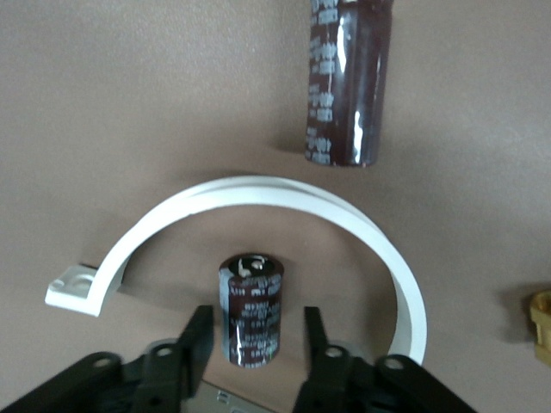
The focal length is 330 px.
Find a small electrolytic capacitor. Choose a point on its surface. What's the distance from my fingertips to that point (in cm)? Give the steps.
Where the fingertips would meet: pixel (257, 336), depth ≈ 16.4 cm
Small electrolytic capacitor: pixel (252, 308), depth ≈ 14.4 cm
Ahead = object depth − fingertip depth = 14.4 − 16.4 = -2.0 cm
Right of the fingertips ≈ -0.1 cm
Down from the fingertips ≈ -2.0 cm
Straight-line distance = √(ahead² + right² + down²) = √((-2.0)² + (-0.1)² + (-2.0)²) = 2.8 cm
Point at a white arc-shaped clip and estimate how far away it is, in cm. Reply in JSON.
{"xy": [257, 194], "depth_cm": 13.5}
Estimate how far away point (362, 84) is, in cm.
12.1
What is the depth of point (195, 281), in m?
0.174
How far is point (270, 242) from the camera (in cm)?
16.7
